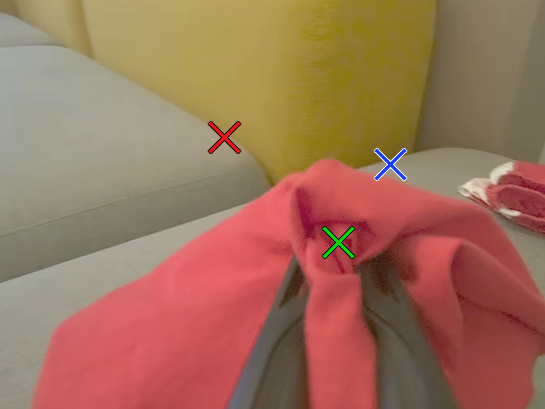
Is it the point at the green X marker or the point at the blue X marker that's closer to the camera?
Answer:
The point at the green X marker.
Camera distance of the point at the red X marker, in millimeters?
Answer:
Around 716 mm.
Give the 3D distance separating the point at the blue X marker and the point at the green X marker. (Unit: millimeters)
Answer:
Around 528 mm.
